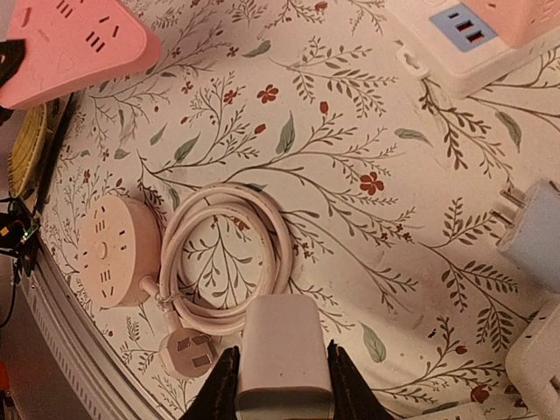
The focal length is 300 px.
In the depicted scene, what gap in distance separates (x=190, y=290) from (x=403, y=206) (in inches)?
6.35

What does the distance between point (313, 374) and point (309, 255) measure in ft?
0.369

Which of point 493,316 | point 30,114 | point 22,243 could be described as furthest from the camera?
point 30,114

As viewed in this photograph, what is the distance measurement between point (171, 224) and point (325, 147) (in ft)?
0.425

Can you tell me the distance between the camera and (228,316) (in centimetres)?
19.1

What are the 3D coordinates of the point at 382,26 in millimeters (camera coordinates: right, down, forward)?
(74, -133, 183)

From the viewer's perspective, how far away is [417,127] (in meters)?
0.163

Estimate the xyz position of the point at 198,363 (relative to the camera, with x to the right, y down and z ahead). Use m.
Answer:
(-0.056, 0.105, 0.178)

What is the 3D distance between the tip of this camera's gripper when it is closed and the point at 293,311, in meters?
0.019

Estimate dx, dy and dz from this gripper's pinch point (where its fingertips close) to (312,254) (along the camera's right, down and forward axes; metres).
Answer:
(0.018, -0.025, 0.085)

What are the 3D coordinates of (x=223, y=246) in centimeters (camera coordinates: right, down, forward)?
(-4.1, 2.7, 20.8)

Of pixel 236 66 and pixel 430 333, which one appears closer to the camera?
pixel 430 333

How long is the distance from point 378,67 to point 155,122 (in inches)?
8.21

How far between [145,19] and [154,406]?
0.466 m

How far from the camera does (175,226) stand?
0.731 ft

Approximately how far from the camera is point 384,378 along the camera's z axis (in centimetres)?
14.6

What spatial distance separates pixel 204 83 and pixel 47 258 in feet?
1.124

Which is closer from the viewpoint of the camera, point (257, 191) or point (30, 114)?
point (257, 191)

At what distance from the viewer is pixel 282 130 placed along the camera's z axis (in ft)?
0.665

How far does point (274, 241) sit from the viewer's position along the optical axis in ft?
0.627

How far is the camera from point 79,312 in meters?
0.281

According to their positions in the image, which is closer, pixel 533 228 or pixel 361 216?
pixel 533 228

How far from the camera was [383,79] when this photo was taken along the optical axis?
177 millimetres

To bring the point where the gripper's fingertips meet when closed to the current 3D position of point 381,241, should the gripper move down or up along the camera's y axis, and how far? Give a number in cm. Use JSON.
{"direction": "up", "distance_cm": 3.4}

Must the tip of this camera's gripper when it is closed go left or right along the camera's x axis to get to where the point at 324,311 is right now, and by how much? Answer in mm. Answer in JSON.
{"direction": "right", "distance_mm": 24}

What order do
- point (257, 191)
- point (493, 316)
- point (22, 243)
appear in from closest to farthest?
point (493, 316) < point (257, 191) < point (22, 243)

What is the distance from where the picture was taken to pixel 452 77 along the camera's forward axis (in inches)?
5.24
